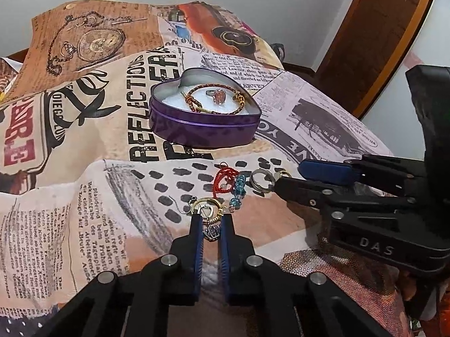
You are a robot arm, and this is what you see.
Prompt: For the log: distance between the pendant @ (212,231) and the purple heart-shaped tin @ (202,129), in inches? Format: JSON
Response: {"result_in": 3.2}

